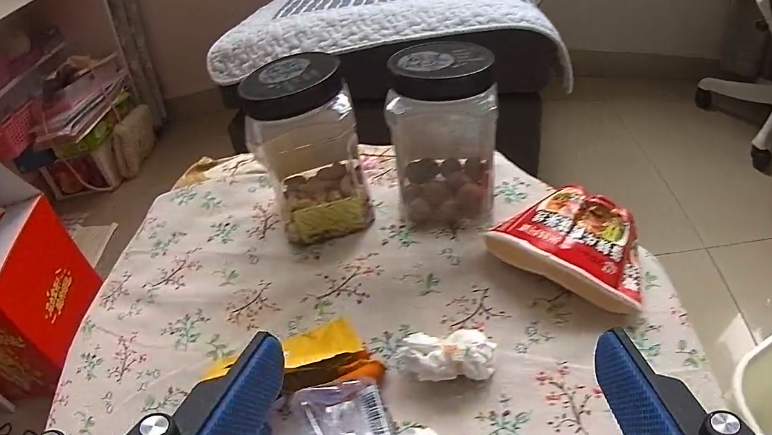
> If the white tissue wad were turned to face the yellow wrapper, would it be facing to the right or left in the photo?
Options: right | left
left
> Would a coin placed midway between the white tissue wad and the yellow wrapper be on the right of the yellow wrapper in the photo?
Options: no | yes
yes
